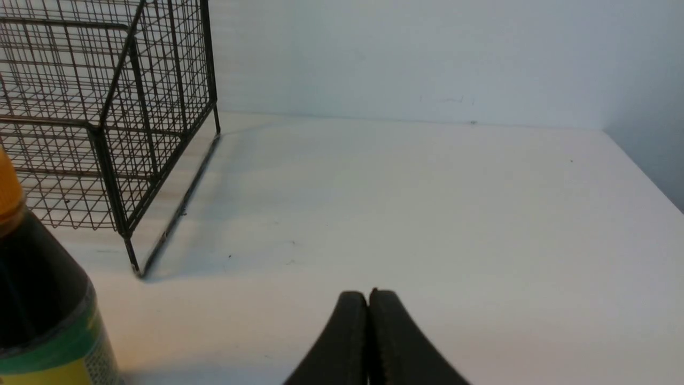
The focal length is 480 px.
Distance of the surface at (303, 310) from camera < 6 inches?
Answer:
nope
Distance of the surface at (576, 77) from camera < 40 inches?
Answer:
yep
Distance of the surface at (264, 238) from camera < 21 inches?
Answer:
yep
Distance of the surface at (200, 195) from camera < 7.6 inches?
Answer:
nope
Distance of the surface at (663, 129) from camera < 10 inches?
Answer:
nope
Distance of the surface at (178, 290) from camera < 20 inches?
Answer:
yep
